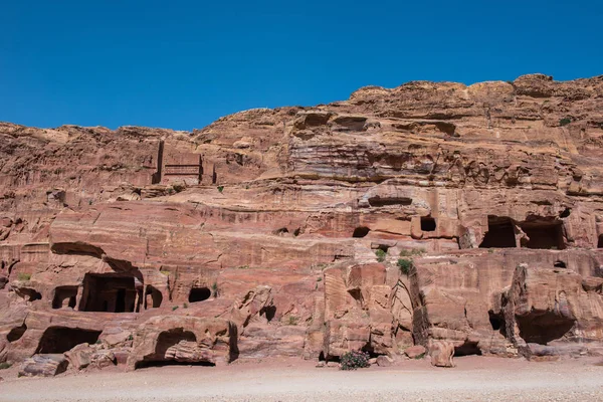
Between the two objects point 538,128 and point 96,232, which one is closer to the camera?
point 96,232

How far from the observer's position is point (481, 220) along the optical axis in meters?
32.8

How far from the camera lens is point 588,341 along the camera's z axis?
66.9 feet

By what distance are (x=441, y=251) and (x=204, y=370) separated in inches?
571

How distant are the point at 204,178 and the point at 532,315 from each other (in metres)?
34.4

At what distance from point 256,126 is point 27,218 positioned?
90.0 feet

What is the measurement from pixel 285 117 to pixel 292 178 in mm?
30743

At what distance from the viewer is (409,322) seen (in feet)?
78.5

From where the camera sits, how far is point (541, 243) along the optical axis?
114 ft

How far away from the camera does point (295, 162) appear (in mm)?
37906

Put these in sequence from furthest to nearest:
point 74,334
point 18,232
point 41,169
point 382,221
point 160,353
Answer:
point 41,169
point 18,232
point 382,221
point 74,334
point 160,353

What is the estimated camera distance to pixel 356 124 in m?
40.5

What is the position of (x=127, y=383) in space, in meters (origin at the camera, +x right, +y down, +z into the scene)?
(-5.70, 5.97, 18.56)

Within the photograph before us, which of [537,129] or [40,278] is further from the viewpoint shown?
[537,129]

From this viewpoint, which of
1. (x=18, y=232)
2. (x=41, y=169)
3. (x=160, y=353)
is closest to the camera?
(x=160, y=353)

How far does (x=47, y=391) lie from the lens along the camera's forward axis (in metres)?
17.9

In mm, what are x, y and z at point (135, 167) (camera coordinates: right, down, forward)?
(-15627, -3163, 53312)

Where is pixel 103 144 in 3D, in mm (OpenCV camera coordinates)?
(-19829, -5673, 56688)

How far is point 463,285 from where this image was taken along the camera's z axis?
23.9 metres

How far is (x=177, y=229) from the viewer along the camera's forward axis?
30.8 metres

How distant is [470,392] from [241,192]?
24.2m

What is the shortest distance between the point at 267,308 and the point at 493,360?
9.73 metres
